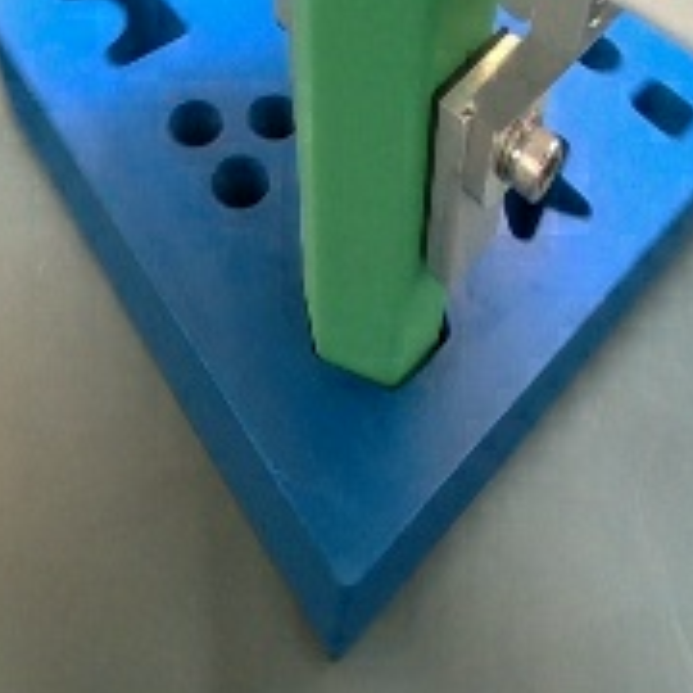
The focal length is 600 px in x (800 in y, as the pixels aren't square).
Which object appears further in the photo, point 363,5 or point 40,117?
point 40,117

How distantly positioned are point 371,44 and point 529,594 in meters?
0.139

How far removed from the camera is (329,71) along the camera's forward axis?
113 millimetres

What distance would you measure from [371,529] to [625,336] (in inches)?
5.72

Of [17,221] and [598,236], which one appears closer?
[598,236]

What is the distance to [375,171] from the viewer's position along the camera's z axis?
0.122 meters

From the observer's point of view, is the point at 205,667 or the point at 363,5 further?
the point at 205,667

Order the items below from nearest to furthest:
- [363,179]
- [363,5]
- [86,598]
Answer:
[363,5]
[363,179]
[86,598]

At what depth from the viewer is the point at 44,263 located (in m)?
0.231

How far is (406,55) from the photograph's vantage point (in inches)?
4.18

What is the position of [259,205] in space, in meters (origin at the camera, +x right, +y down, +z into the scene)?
(-0.027, -0.033, 0.186)

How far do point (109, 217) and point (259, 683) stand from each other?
111 millimetres

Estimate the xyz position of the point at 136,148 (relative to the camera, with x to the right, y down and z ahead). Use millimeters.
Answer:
(-67, -48, 191)

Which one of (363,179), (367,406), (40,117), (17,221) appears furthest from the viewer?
(17,221)

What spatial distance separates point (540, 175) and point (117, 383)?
157 mm

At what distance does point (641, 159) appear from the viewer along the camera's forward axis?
0.691 ft

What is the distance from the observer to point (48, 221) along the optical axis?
0.788ft

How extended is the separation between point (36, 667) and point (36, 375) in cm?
7.4

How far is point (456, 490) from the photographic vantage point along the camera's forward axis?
0.548ft

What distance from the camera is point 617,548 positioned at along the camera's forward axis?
0.649ft

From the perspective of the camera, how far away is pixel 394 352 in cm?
15.1

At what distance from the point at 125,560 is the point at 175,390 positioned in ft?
0.140

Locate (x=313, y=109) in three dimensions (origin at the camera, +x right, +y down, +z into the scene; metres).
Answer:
(-0.007, -0.036, 0.119)
